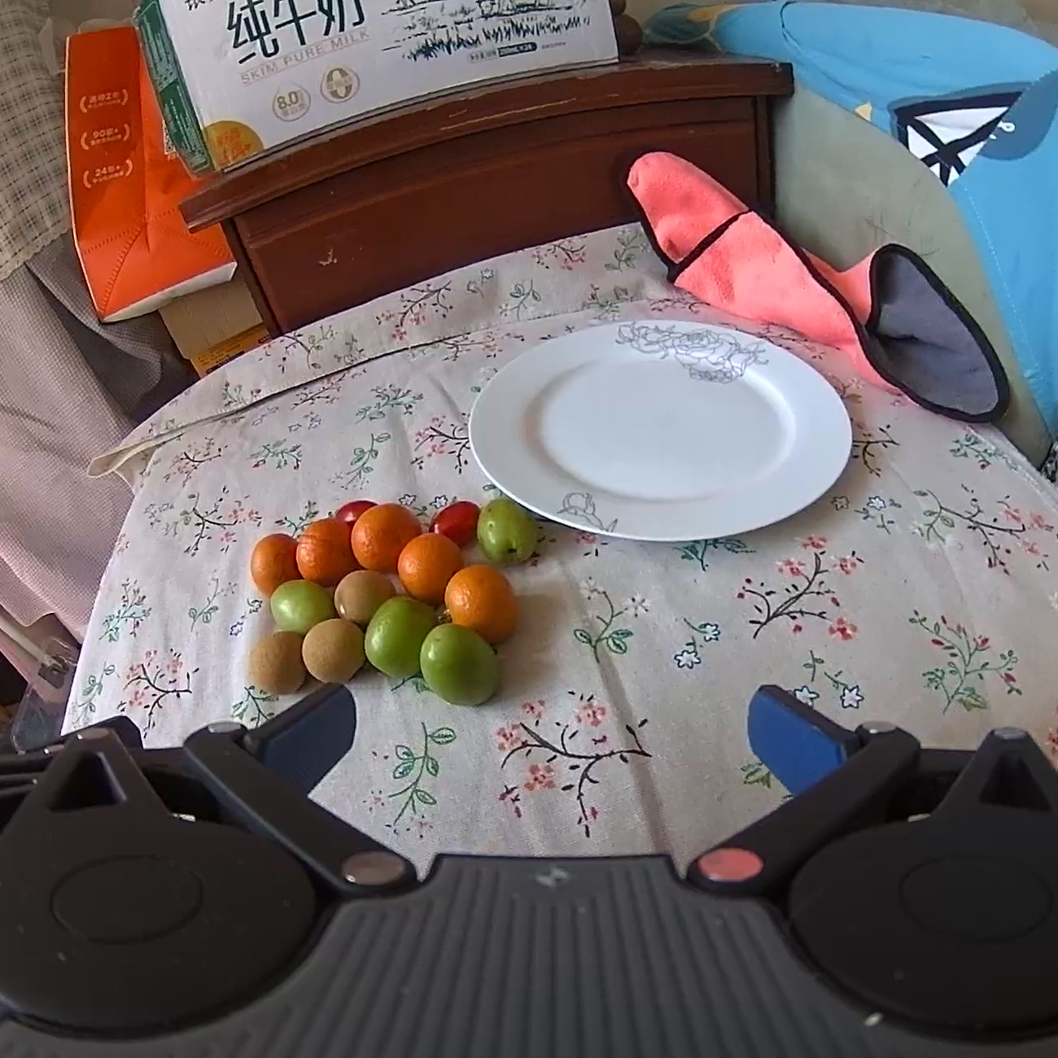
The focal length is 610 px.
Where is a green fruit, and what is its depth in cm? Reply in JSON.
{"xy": [457, 662], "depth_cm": 21.6}
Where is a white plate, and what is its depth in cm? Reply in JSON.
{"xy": [647, 427], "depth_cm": 32.1}
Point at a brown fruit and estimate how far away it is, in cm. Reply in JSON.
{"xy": [276, 670], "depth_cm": 23.9}
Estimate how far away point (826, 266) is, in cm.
39.9
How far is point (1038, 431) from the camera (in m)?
0.279
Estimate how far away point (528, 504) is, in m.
0.269
